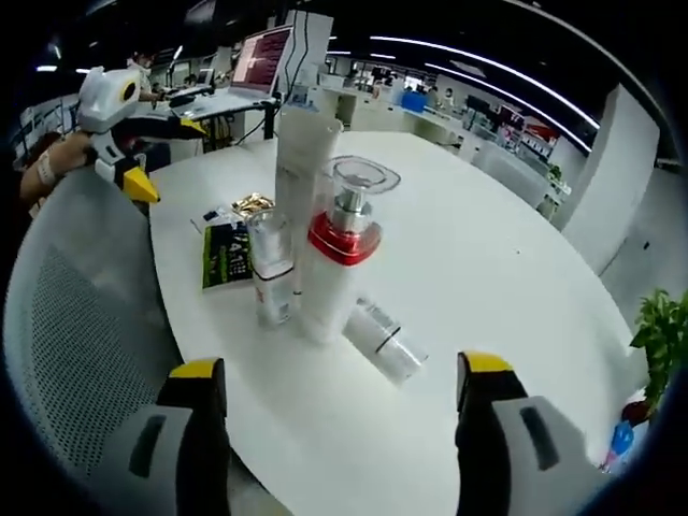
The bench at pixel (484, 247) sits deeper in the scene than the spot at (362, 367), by 7.3 inches.
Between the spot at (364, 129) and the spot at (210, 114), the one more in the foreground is the spot at (210, 114).
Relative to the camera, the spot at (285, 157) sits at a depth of 5.5 inches.
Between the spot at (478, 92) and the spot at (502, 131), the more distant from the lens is the spot at (478, 92).
